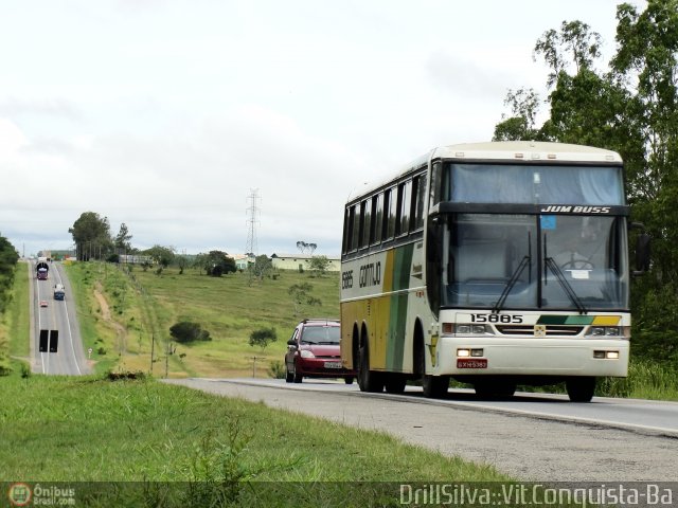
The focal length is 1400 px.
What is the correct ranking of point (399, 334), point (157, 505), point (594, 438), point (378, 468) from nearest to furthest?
point (157, 505) < point (378, 468) < point (594, 438) < point (399, 334)

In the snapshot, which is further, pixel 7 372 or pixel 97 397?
pixel 7 372

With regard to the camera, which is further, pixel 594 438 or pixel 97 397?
pixel 97 397

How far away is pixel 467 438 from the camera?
12.9 m

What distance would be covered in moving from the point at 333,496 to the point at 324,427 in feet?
17.4

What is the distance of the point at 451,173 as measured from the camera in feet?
68.7

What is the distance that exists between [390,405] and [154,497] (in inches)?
467

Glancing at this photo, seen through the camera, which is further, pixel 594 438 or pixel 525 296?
pixel 525 296

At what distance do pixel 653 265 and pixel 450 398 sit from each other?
33774mm

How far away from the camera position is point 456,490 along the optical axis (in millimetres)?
7953

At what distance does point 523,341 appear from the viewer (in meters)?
20.3

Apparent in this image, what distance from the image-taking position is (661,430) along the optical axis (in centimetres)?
1363

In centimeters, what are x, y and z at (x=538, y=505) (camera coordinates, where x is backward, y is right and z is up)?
(-755, 107, -135)

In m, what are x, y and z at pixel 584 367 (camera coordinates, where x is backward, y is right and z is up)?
(-20.52, 3.58, -1.66)

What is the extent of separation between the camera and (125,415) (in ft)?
52.2

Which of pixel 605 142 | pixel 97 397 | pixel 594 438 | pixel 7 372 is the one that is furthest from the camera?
pixel 605 142

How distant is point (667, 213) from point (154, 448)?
41649 mm

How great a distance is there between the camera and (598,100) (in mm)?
55844

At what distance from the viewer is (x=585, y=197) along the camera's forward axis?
68.4 feet

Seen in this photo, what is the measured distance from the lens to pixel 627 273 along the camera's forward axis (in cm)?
2056

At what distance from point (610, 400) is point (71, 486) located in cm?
1600

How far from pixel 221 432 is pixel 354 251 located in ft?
51.9

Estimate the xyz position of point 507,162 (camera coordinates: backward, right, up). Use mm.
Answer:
(-21141, 2545, 1380)
